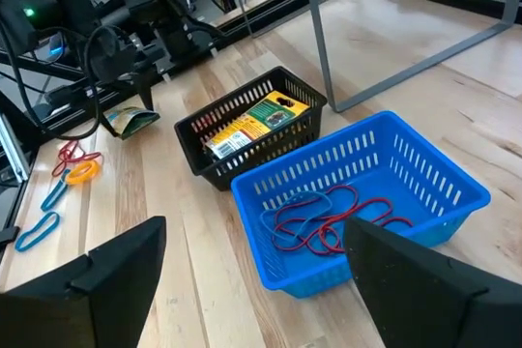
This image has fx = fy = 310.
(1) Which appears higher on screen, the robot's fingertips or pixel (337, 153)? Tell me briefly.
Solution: In the image, pixel (337, 153) appears higher than the robot's fingertips.
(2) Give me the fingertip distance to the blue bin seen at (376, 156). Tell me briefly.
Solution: Approximately 22.7 centimetres.
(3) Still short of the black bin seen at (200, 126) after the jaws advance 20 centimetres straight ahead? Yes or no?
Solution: yes
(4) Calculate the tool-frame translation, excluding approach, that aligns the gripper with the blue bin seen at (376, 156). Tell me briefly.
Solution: Go 13.0 centimetres to the right and 3.0 centimetres down.
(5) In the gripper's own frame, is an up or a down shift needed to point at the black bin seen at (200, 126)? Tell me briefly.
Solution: It's down.
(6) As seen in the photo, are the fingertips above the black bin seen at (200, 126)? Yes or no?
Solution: No.
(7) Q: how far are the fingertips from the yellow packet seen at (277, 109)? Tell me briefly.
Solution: 28.5 centimetres, roughly.
